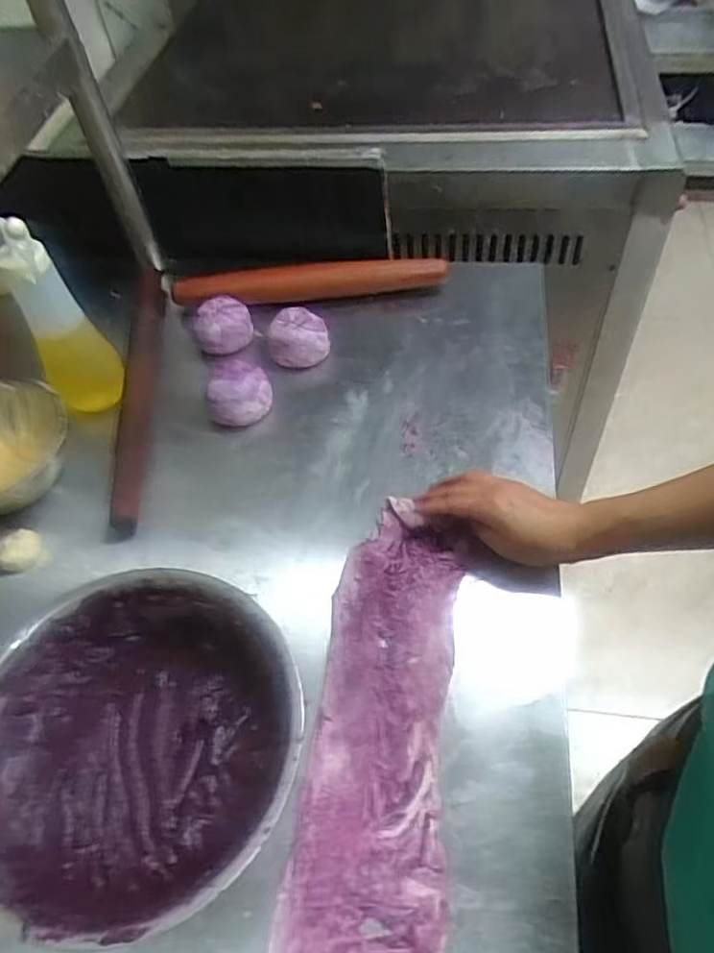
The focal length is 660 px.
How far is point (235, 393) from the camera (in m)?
0.718
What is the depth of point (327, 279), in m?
0.807
